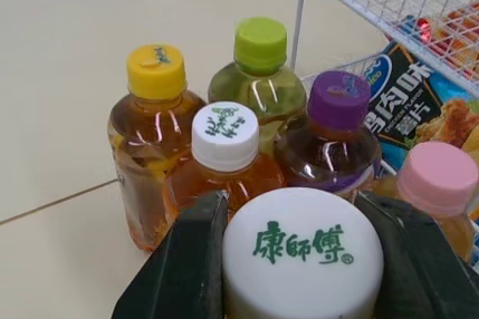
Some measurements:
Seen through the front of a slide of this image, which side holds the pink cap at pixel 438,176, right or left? right
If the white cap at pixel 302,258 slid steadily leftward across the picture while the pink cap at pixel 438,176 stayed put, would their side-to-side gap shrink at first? no
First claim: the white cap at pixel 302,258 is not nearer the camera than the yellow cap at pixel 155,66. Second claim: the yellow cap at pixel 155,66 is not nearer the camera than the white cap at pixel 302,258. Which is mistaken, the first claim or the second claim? the first claim
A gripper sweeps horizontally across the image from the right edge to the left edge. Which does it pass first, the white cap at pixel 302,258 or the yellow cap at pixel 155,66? the white cap
